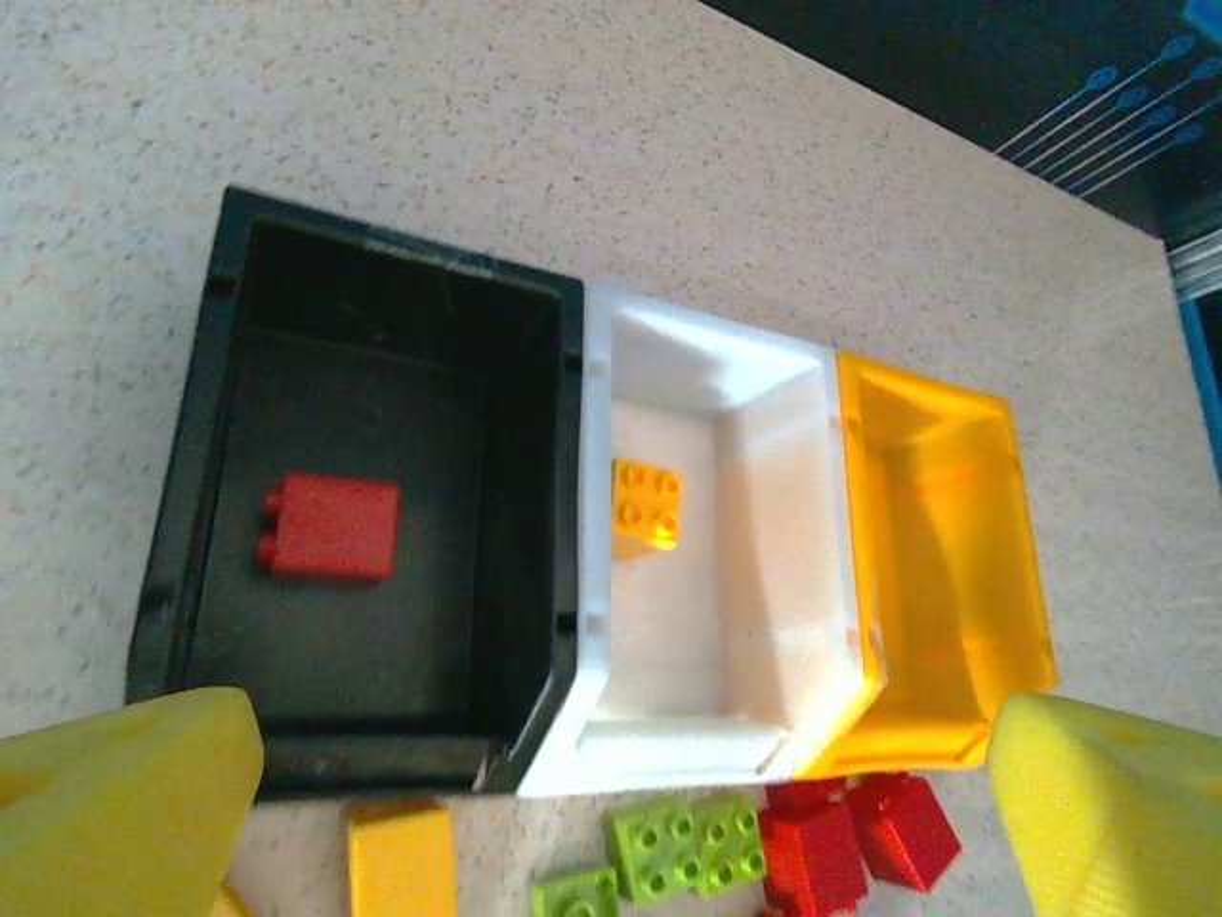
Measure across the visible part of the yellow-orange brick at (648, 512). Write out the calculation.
Real span ≈ 3.6 cm
Opposite edges: (648, 465), (648, 553)
Apparent span = 553 - 465 = 88 px
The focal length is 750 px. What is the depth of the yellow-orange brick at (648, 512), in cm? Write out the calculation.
Depth = focal length · real span / apparent span = 750 · 3.6 / 88 = 30.7 cm
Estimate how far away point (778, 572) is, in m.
0.317
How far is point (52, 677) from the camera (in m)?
0.232
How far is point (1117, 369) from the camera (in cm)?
59.7
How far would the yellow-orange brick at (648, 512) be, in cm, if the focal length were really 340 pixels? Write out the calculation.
Depth = focal length · real span / apparent span = 340 · 3.6 / 88 = 13.9 cm
